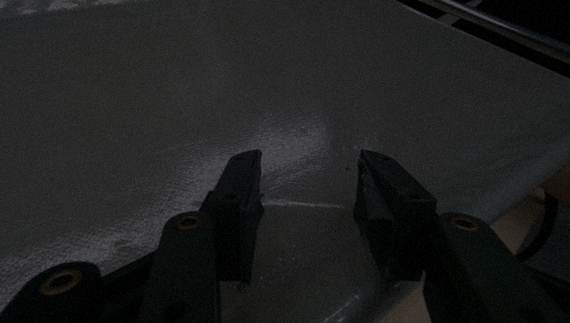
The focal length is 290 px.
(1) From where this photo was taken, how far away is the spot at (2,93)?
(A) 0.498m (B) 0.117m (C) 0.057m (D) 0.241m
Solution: (D) 0.241m
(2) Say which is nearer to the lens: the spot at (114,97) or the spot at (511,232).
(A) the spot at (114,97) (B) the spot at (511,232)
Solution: (A) the spot at (114,97)
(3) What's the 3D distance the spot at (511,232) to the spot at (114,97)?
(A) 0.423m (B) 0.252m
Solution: (A) 0.423m
